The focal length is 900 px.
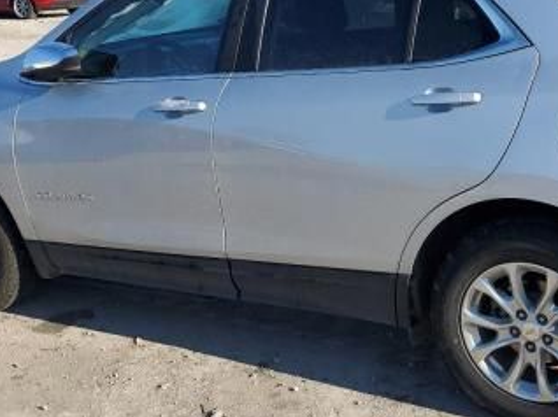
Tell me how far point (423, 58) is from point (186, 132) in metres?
1.06

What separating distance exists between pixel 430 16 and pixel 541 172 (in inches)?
29.9

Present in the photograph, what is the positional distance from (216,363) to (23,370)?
2.82 feet

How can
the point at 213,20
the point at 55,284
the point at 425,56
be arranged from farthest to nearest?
the point at 55,284
the point at 213,20
the point at 425,56

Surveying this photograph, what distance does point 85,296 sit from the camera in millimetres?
5023

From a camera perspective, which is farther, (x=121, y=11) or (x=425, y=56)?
(x=121, y=11)

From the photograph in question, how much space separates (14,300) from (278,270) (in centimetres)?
174

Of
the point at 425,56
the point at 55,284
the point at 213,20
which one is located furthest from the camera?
the point at 55,284

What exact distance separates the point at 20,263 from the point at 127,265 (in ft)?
2.59

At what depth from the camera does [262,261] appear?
3.74 metres

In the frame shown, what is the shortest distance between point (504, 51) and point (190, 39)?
1530 mm

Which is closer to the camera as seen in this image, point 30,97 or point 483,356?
point 483,356

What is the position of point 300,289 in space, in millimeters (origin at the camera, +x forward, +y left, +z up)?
(3679, -91, -327)

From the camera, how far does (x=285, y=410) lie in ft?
11.9

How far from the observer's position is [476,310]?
10.7ft

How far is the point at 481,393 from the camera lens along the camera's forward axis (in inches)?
131

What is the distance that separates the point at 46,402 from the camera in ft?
12.8

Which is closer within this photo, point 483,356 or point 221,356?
point 483,356

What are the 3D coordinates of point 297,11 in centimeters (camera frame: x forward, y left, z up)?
(365, -7, 80)

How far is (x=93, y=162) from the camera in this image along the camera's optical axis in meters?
4.12

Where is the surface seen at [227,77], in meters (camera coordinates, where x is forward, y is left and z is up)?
(3.74, 0.21, 0.54)

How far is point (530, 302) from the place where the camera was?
3154 mm

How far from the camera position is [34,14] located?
2343 cm
